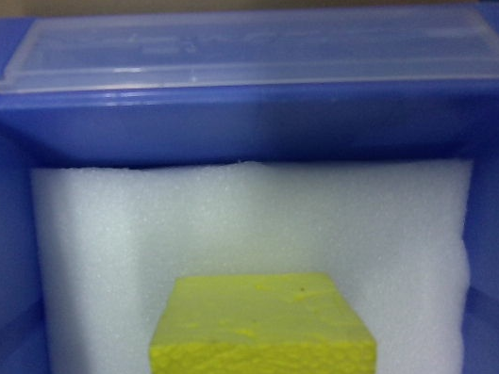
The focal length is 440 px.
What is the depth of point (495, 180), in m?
0.16
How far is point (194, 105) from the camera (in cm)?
13.4
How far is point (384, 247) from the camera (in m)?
0.17
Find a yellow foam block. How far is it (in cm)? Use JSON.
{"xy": [262, 362], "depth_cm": 11.2}
